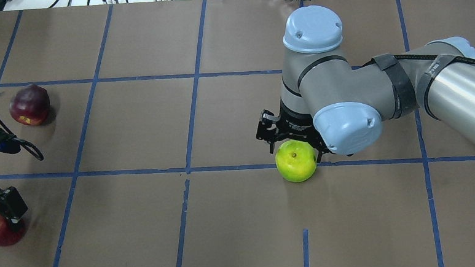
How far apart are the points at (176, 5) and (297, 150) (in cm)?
55.8
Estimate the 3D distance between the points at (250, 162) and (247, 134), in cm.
6.7
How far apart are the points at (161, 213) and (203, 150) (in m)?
0.16
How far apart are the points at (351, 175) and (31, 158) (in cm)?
68.1
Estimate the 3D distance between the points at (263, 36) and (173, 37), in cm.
21.9
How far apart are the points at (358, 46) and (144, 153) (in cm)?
53.9
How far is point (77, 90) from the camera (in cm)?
99.5
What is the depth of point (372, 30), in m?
1.02
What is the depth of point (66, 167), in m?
0.91
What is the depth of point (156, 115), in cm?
95.3
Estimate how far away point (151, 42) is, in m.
1.04
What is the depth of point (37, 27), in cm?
108.9
